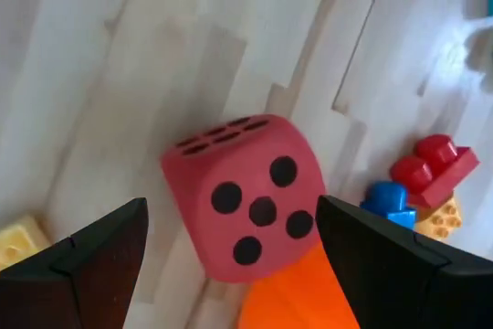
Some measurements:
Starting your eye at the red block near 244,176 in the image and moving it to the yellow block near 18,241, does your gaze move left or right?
left
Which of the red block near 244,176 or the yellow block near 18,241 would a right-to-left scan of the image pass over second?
the yellow block
